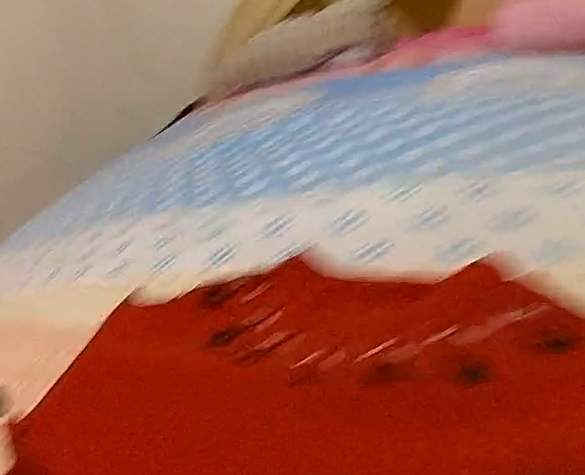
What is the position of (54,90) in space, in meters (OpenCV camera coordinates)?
(-1.045, -0.676, 2.006)

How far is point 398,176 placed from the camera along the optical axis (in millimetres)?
523

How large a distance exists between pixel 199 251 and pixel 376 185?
0.616ft

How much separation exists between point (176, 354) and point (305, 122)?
0.63 meters

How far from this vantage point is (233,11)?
1910mm

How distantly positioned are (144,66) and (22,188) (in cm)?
77.1

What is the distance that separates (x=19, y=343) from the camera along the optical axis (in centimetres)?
49.8

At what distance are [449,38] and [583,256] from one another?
1306 mm

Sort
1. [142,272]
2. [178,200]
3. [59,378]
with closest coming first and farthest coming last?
[59,378], [142,272], [178,200]

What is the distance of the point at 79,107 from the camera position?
2123 mm

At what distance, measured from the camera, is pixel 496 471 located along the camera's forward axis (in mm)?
180

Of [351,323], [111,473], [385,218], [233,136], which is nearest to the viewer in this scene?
[111,473]

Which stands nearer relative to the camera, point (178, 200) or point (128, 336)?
point (128, 336)

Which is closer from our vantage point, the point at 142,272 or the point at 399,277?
the point at 399,277

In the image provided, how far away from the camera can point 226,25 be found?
1.94 meters

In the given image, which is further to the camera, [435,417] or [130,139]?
[130,139]

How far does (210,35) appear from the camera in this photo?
6.644 feet

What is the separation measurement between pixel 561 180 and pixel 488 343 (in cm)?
23.7

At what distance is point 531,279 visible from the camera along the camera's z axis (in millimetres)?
304

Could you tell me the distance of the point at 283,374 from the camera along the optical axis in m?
0.28

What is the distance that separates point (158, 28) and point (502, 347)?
7.375 feet

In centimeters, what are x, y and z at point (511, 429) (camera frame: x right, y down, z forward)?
(9.4, 8.2, 19.8)

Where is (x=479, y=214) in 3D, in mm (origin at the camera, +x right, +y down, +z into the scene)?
(150, -22, 401)
